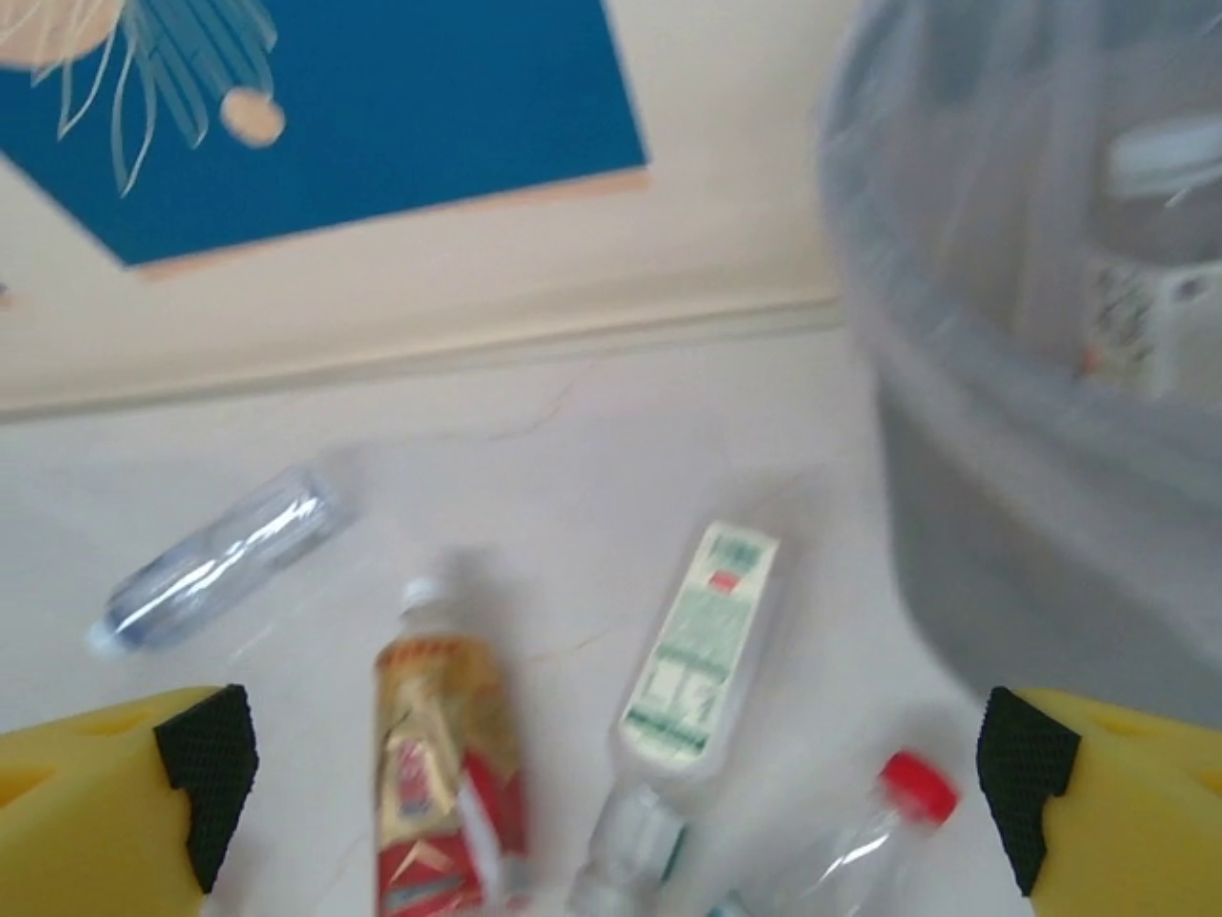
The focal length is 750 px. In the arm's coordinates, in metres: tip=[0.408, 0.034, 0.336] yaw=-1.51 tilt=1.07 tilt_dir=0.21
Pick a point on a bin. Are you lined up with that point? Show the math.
Bin: pixel (1032, 478)
Going straight down, the gripper lands at: (789, 894)
Offset right in the image ≈ 0.081 m
Offset up in the image ≈ 0.070 m
Image right, in the arm's axes = (cos(yaw), sin(yaw)) = (cos(-1.51), sin(-1.51)) = (0.061, -0.998)
Image up, in the arm's axes = (-sin(yaw), cos(yaw)) = (0.998, 0.061)
Move = offset right * image right + offset up * image up = 0.081 * (0.061, -0.998) + 0.070 * (0.998, 0.061) = (0.075, -0.077) m
Target = tip + move = (0.408, 0.034) + (0.075, -0.077) = (0.483, -0.043) m
Distance to move = sqrt(0.075^2 + (-0.077)^2) = 0.107 m
Lined up (within 0.02 m)? 0.107 >= 0.02, so no
